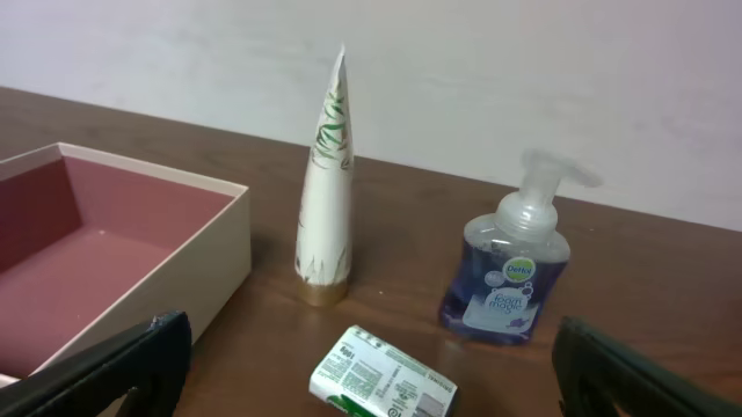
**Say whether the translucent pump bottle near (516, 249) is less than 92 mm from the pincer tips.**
no

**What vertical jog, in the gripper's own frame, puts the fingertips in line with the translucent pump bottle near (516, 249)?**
down by 68 mm

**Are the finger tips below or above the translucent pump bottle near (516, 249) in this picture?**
below

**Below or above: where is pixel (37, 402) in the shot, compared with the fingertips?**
below

